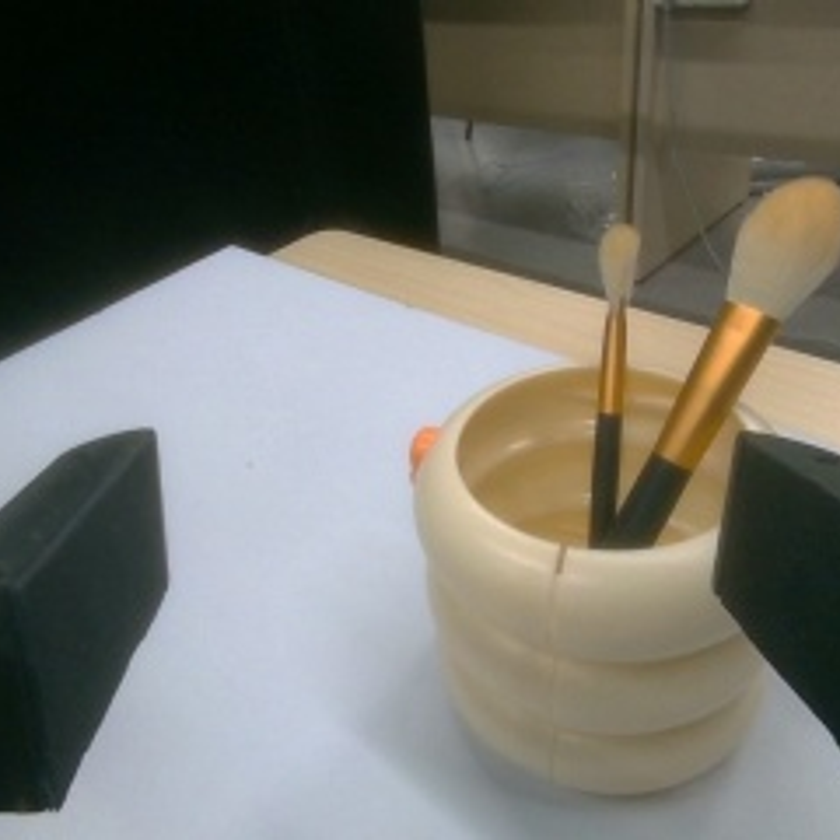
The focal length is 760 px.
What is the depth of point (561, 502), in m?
0.270
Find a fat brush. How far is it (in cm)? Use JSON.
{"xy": [750, 299], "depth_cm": 19.9}
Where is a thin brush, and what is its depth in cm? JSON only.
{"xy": [614, 351], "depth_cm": 22.7}
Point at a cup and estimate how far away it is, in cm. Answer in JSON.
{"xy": [575, 645], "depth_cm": 18.0}
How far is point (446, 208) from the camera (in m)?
2.302
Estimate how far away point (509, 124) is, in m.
1.802
